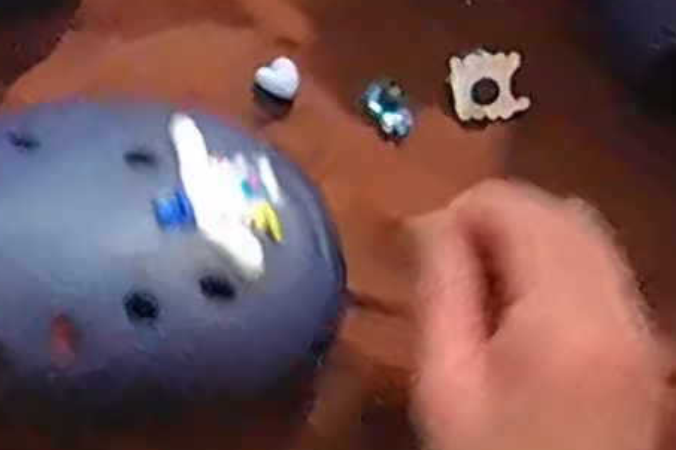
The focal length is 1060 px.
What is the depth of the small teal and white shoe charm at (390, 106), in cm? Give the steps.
Edge pixels: (367, 86), (410, 133)
Actual span ≈ 2.7 cm
Apparent span = √((410 - 367)² + (133 - 86)²) = 64 px
Depth = focal length × actual span / apparent span = 1060 × 2.7 / 64 = 44.7 cm
